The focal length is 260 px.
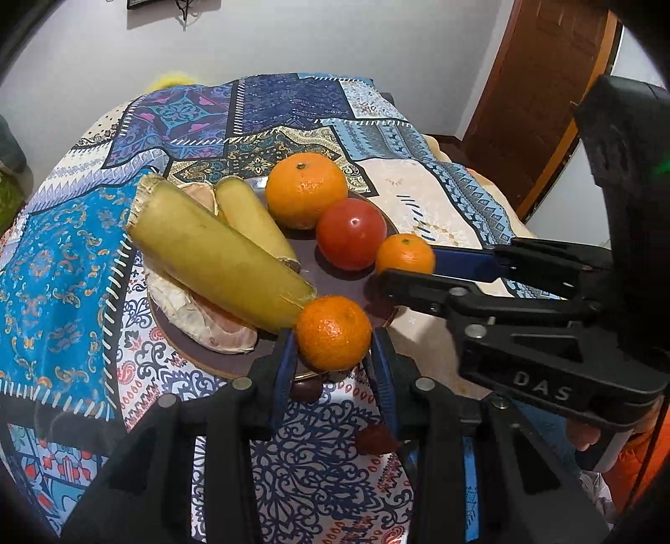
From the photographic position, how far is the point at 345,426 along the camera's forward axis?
13.2 cm

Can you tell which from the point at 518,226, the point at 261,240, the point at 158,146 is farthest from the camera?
the point at 518,226

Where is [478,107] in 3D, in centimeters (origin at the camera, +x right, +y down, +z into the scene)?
(114.4, -129.9, 152.6)

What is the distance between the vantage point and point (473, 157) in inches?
69.36

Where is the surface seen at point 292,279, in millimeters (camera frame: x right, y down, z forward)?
(-23, 5, 134)

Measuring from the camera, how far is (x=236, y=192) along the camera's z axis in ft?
0.62

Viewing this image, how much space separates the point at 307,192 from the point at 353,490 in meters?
0.20

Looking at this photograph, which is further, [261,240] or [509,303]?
[261,240]

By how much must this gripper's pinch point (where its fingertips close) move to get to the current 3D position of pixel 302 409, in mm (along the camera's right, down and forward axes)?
(-20, 48, 6)

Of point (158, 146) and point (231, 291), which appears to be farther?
point (158, 146)

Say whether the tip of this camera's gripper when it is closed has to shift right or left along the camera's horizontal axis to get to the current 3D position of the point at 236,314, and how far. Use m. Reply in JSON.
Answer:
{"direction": "left", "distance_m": 0.051}

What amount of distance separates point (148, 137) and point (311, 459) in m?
0.40

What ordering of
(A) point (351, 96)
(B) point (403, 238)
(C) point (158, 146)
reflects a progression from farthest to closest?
(A) point (351, 96), (C) point (158, 146), (B) point (403, 238)

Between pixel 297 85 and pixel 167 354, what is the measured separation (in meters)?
0.50

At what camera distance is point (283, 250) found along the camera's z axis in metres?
0.16

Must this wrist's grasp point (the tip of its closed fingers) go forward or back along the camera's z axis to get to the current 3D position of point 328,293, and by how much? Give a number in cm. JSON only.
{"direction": "forward", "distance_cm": 4.6}

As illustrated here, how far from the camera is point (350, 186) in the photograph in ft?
0.89

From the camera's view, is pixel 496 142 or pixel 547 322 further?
pixel 496 142

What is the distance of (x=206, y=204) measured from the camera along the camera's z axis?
5.38 inches

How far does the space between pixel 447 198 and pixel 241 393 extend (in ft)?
0.96

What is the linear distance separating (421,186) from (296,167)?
16.4 centimetres

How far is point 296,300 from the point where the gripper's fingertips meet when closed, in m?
0.03

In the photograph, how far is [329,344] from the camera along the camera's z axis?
0.352 ft

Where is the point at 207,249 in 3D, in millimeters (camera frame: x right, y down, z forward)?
(-56, -9, 103)

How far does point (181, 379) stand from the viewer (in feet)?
0.41

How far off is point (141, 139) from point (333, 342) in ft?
1.20

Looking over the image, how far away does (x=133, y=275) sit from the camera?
0.16 metres
